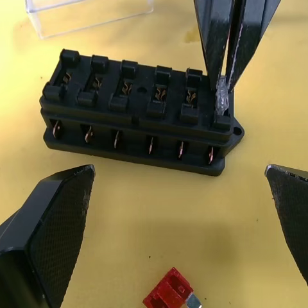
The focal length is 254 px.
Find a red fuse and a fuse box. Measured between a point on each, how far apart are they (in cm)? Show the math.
Red fuse: pixel (172, 296), depth ≈ 11.1 cm
Fuse box: pixel (137, 115), depth ≈ 11.9 cm
Difference in the image plane ≈ 8.3 cm
Depth difference = 11.9 − 11.1 = 0.8 cm
Straight-line distance = √(difference in the image plane² + depth difference²) = √(8.3² + 0.8²) = 8.3 cm
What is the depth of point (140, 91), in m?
0.129
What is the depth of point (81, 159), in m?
0.141
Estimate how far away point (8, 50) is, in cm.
16.8
